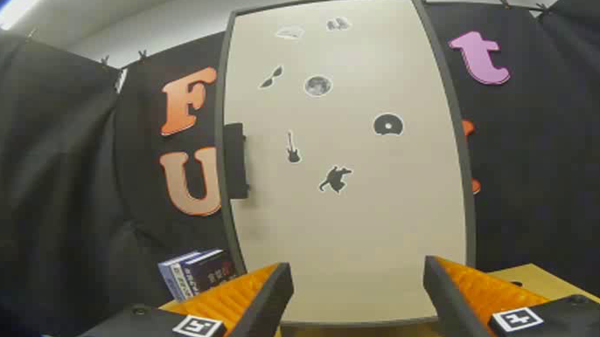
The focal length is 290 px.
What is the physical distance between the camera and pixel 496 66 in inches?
30.48

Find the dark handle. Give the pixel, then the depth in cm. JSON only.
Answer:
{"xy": [235, 161], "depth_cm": 48.0}

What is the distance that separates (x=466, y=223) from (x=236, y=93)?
47.1 cm

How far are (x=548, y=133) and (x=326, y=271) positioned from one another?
0.911 metres

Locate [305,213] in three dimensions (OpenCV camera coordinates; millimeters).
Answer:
(8, 84, 460)

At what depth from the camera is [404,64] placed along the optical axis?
16.89 inches

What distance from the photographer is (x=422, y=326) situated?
0.556m

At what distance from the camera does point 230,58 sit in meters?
0.514

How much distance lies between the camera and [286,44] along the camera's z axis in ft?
1.607

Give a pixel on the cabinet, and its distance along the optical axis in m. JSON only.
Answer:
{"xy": [347, 165], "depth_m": 0.444}

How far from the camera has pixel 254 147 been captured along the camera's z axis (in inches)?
19.02

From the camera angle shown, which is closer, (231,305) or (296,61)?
(231,305)

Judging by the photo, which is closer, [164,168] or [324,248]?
[324,248]

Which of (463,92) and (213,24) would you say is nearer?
(463,92)

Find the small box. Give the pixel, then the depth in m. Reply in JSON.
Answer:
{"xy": [199, 272], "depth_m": 0.617}

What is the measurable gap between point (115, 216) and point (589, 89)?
199.3cm

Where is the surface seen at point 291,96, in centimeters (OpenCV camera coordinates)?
(-1.7, -14.0, 47.4)

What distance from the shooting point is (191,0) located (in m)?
1.595

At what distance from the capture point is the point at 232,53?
1.690 feet

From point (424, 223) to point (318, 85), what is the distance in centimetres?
31.3
